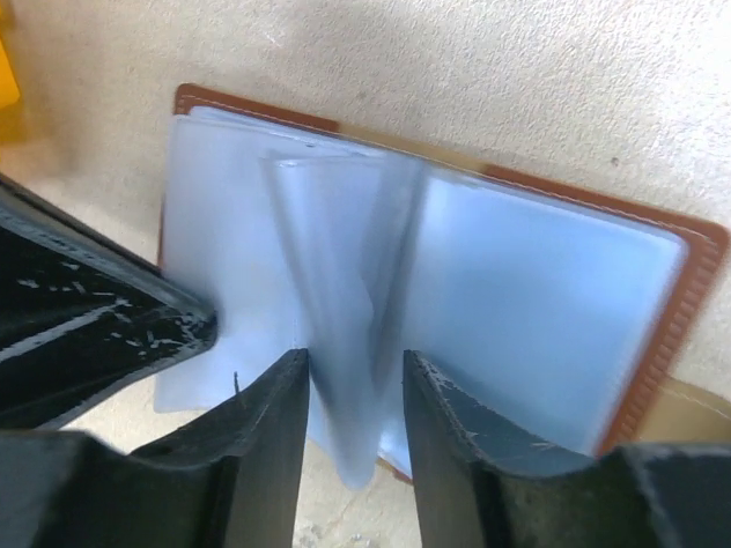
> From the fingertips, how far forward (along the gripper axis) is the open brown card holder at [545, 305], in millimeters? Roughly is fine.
5 mm
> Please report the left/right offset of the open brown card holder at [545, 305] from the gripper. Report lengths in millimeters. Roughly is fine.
52 mm right
